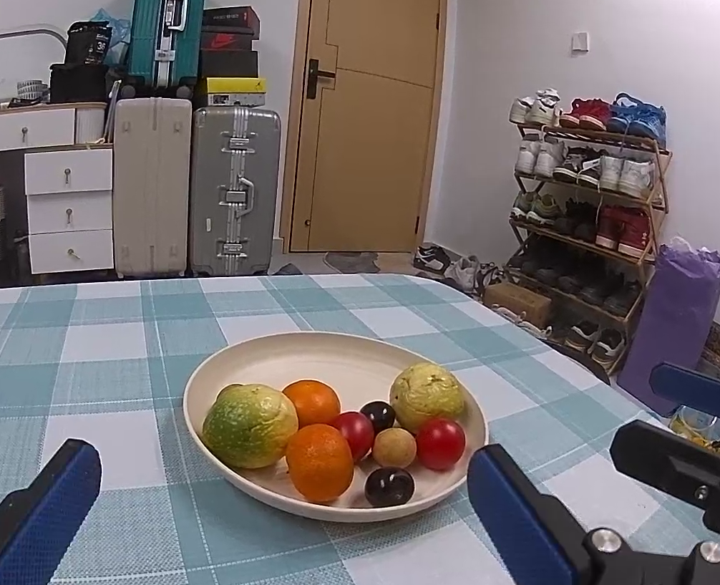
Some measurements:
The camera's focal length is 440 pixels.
From the viewpoint of this photo, the spot at pixel (28,379) is 0.27 m away.
As the crow flies, the spot at pixel (612,179) to the spot at pixel (31,159) is 2.27 m.
Of the spot at pixel (517,430) and the spot at pixel (612,179), the camera is farther from the spot at pixel (612,179).
The range offset of the spot at pixel (577,283) beyond the spot at pixel (105,471) is 1.57 m.
